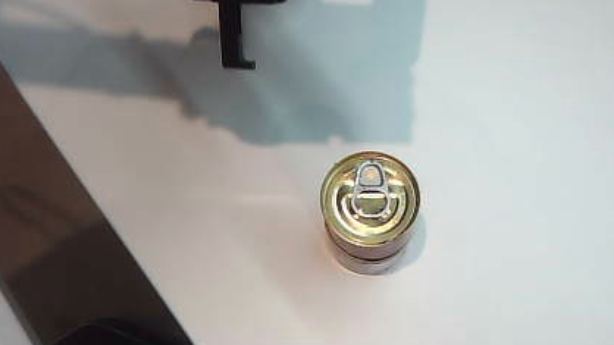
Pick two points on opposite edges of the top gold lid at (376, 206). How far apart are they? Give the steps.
Actual size ~ 5.4 cm
Edge pixels: (323, 220), (420, 196)
Apparent size = sqrt((420 - 323)**2 + (220 - 196)**2) = 100 px
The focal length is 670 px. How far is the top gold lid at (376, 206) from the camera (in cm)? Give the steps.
Depth = focal length * actual size / apparent size = 670 * 5.4 / 100 = 36.2 cm
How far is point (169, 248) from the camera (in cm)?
42.2
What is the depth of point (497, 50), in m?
0.465
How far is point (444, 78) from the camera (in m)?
0.458
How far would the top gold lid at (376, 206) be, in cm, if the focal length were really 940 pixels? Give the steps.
Depth = focal length * actual size / apparent size = 940 * 5.4 / 100 = 50.8 cm
